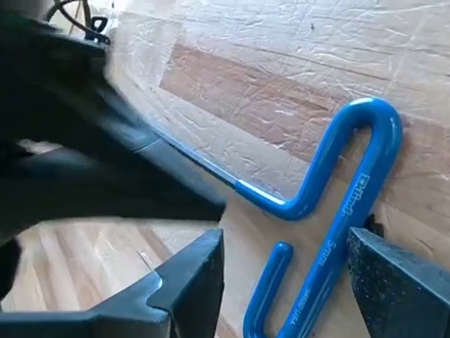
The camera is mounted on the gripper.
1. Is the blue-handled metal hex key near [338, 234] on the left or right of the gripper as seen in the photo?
right
